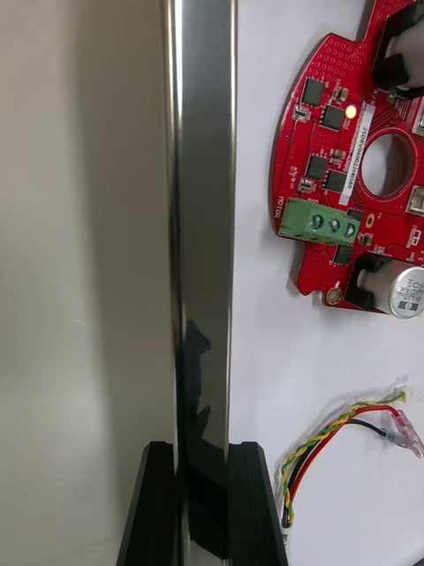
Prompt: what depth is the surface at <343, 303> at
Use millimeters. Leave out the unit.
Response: 150

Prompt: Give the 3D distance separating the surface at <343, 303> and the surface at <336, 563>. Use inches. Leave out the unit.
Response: 7.0

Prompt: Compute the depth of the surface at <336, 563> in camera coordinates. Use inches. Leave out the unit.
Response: 8.4

